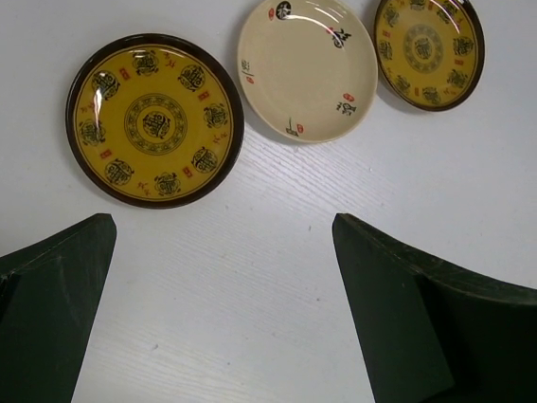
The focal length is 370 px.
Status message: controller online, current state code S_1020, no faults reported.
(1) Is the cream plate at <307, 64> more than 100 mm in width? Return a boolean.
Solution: true
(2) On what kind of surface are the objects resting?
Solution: The objects are resting on a smooth, whitish surface.
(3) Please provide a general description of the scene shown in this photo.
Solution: The photo shows three round dishes with decorative markings on a pale surface, two of them yellow-brown with dark rims and one cream-coloured. Two dark gripper fingers extend into view from the lower left and lower right. The area between the fingers is empty.
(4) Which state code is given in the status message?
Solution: S_1020
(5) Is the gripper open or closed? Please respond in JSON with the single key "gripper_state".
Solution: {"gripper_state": "open"}
